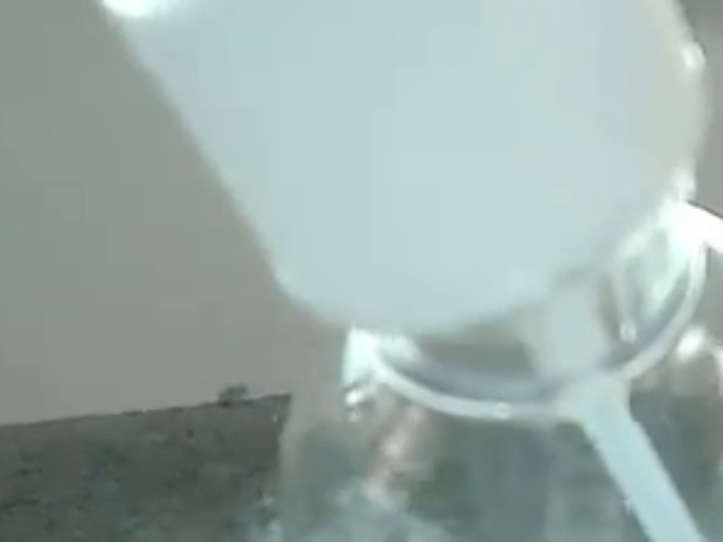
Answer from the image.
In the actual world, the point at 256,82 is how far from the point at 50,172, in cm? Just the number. 42
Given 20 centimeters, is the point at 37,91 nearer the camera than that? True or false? False.
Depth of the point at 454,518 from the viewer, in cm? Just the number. 9
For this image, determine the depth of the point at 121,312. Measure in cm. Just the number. 50
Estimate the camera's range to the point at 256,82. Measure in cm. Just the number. 6
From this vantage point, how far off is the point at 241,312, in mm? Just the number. 525
